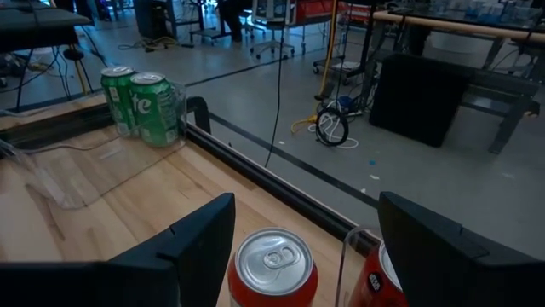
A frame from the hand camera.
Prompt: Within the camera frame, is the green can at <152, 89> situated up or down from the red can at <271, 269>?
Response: up

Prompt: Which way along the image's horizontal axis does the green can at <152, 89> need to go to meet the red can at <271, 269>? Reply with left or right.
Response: right

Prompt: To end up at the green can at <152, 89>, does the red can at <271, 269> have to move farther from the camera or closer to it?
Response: farther

